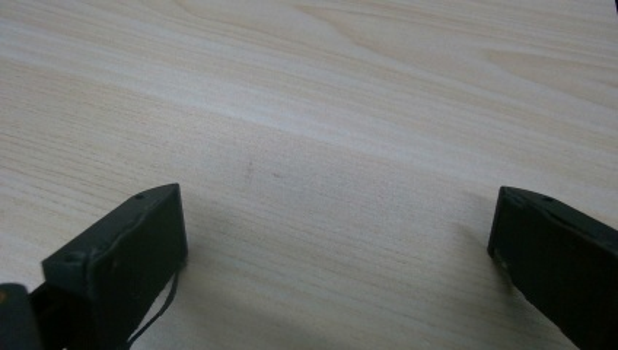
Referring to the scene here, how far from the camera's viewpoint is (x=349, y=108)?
0.484ft

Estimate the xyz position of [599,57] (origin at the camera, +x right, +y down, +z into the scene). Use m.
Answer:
(0.147, -0.059, 0.160)

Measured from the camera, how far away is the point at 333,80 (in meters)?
0.154

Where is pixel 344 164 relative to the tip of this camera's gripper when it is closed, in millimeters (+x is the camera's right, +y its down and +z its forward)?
(7, -11, 24)

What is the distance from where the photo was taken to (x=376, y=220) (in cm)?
12.6

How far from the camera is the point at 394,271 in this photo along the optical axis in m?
0.119

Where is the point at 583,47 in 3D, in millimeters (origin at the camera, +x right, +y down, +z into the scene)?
(142, -65, 162)

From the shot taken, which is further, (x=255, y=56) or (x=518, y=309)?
(x=255, y=56)

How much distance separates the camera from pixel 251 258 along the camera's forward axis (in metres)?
0.121

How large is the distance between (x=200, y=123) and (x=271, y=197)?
0.163 feet

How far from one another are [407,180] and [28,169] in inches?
6.41

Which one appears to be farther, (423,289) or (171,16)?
(171,16)

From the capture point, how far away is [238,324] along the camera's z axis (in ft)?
0.369

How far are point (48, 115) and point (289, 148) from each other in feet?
0.375

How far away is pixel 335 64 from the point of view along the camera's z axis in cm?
15.9

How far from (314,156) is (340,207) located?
0.083 ft

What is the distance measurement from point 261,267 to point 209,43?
11.8cm

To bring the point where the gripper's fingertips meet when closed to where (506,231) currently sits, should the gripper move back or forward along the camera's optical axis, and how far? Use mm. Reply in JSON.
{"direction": "back", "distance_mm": 25}

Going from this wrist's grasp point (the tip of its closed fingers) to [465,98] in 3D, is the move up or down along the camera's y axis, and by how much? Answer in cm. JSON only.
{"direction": "up", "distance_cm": 4.3}

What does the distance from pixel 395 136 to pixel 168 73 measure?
0.114m

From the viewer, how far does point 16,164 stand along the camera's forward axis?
137mm

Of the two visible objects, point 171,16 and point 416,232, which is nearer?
point 416,232

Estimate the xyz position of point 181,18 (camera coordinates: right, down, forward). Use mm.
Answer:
(-70, -86, 172)

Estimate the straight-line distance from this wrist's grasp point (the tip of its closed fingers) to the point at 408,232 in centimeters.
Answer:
3.7

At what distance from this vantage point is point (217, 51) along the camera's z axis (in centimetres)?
16.2
